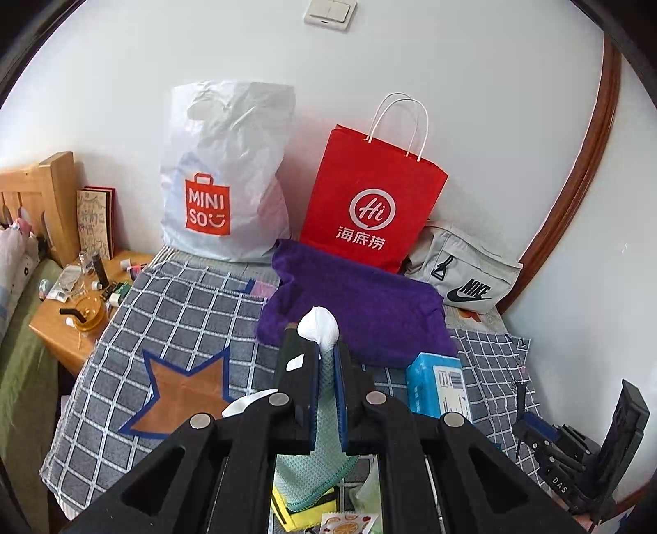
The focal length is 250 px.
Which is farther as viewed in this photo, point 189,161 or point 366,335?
point 366,335

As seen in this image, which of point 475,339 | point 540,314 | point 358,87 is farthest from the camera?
point 540,314

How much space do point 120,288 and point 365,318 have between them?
0.607 meters

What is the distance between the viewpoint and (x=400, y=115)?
1.391 feet

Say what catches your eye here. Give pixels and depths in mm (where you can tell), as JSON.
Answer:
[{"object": "bedside table", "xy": [62, 333]}, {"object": "red paper bag", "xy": [370, 197], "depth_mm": 431}, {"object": "white Miniso bag", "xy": [222, 185], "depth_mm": 323}, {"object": "grey Nike pouch", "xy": [464, 271], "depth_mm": 522}]

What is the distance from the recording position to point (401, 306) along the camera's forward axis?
51.9cm

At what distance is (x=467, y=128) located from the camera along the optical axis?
0.428 meters

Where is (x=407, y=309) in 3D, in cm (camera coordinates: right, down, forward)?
(17.5, 5.1, 51.5)

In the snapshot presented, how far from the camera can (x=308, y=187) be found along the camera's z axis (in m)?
0.534

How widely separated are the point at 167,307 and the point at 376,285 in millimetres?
408

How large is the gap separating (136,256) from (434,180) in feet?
2.634

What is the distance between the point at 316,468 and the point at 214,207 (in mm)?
363

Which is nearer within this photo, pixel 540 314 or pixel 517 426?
pixel 517 426

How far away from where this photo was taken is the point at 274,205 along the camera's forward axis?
40.9 centimetres

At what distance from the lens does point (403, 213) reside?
450mm

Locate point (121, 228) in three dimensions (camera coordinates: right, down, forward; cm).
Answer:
(-62.3, -17.6, 57.4)

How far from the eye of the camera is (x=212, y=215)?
1.174 ft

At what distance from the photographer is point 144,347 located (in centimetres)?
28.3
